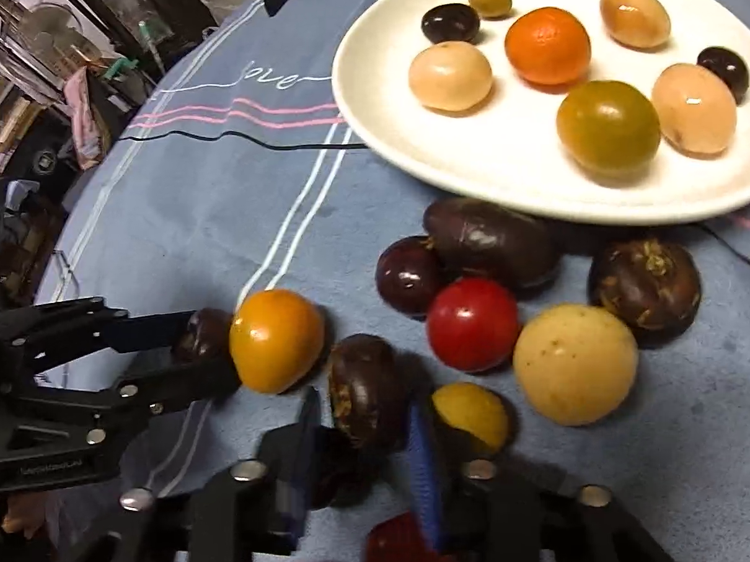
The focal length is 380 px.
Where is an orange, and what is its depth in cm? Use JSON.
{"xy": [548, 46], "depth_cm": 12.9}
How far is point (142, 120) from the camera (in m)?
0.378
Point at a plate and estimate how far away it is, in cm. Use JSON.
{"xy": [502, 153], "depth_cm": 15.1}
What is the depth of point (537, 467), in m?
0.106
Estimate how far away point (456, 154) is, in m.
0.156
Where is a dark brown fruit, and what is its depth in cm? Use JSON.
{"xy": [479, 239], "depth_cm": 11.0}
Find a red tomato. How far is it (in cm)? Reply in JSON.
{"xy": [472, 320], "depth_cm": 11.3}
